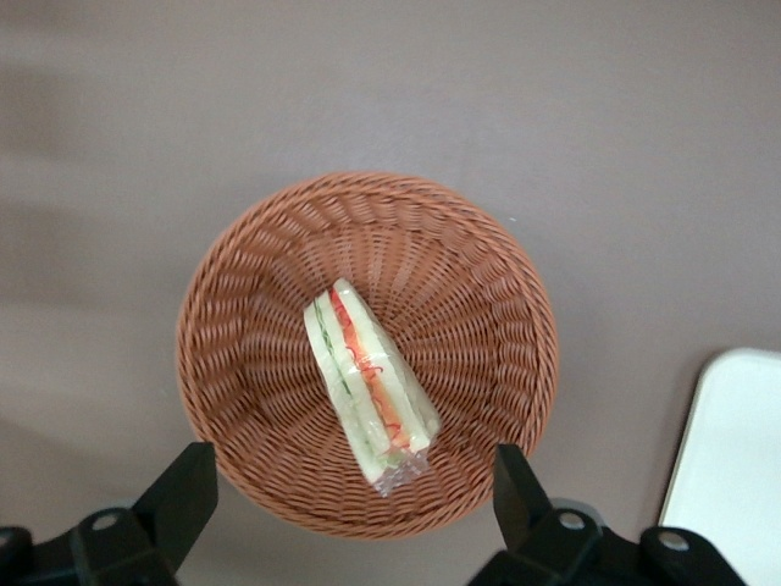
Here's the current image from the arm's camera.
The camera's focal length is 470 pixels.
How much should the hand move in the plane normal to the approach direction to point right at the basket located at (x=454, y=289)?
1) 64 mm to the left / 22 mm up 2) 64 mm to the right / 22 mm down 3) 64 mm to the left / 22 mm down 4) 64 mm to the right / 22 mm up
4

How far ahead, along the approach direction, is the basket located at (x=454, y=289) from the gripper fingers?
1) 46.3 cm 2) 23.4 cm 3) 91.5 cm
2

